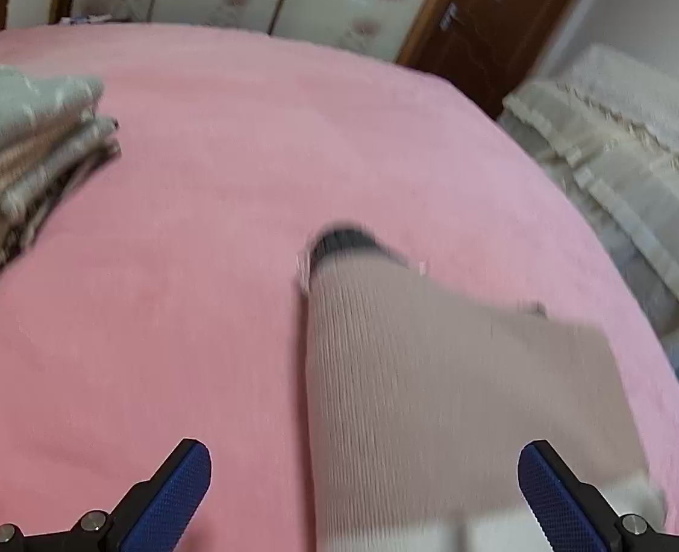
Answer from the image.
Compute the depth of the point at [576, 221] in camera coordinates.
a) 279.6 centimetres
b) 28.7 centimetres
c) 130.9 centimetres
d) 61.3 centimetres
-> d
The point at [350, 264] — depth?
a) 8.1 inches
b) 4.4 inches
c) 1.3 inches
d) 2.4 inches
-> a
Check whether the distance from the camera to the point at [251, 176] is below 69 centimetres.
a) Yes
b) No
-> a
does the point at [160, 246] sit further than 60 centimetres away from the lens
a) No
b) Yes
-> a
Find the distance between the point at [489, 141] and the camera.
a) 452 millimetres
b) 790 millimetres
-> b
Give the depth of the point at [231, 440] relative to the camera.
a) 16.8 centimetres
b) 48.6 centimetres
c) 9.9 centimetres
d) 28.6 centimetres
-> a
